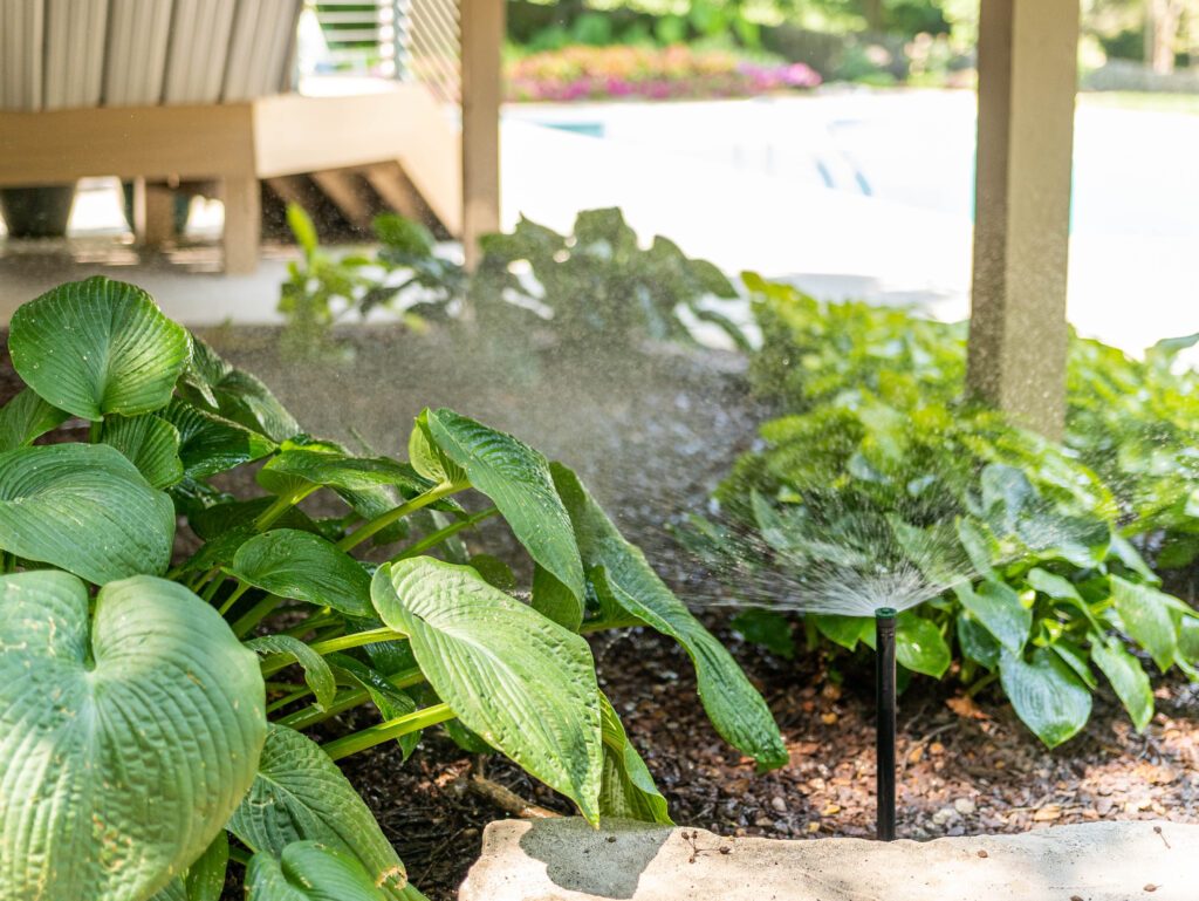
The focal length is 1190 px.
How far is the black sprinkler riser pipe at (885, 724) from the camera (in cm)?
156.8
